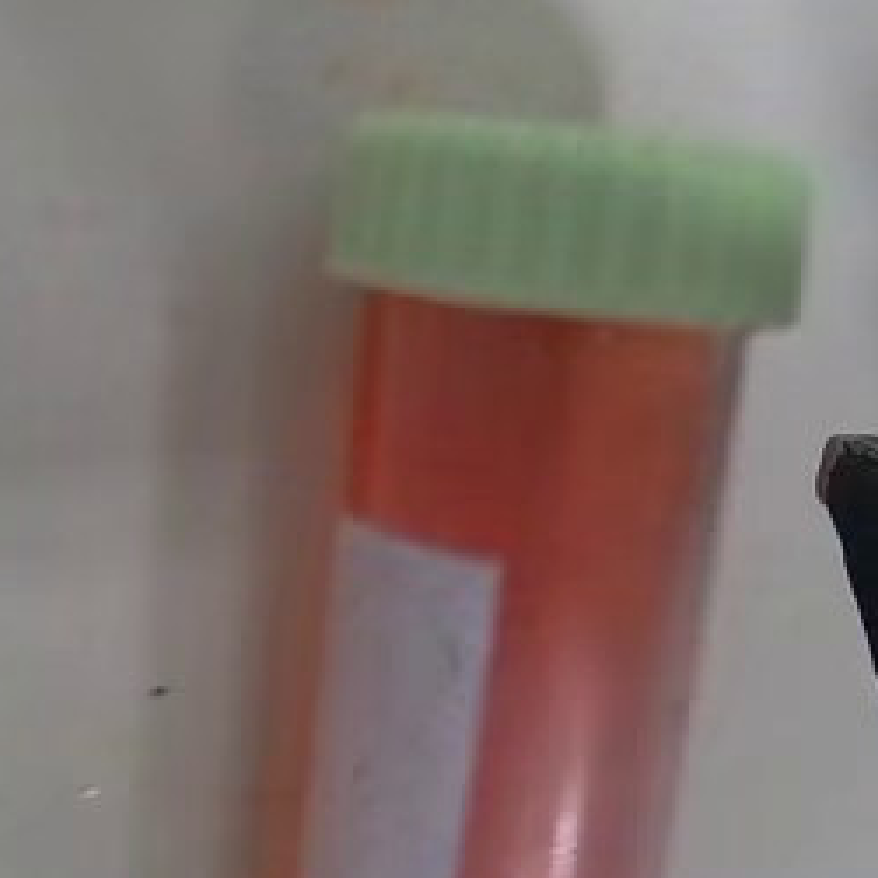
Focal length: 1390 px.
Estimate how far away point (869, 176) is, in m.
0.124
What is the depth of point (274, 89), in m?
0.112
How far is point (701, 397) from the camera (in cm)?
10.5
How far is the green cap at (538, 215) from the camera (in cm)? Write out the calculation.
Real size ≈ 3.6 cm
Edges: (337, 192), (803, 247)
Size in the image = √((803 - 337)² + (247 - 192)²) = 469 px
Distance = focal length · real size / size in the image = 1390 · 3.6 / 469 = 10.7 cm
